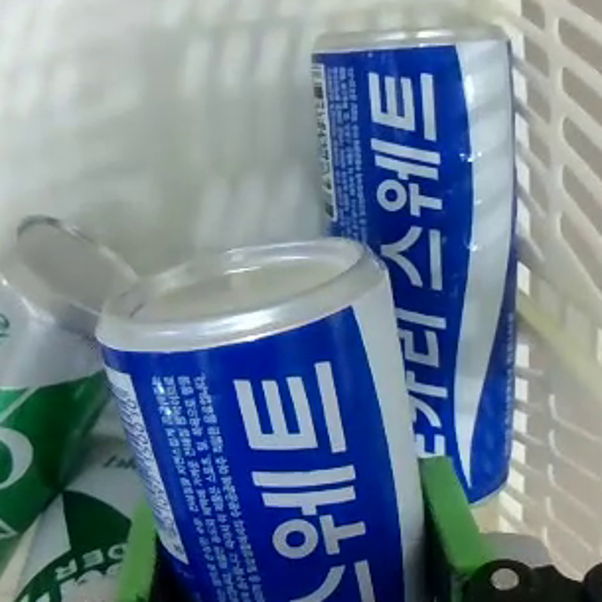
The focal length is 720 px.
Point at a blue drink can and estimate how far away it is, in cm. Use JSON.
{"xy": [269, 468], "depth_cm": 11.3}
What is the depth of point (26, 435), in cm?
18.1
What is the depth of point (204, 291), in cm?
12.2
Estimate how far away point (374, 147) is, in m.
0.164
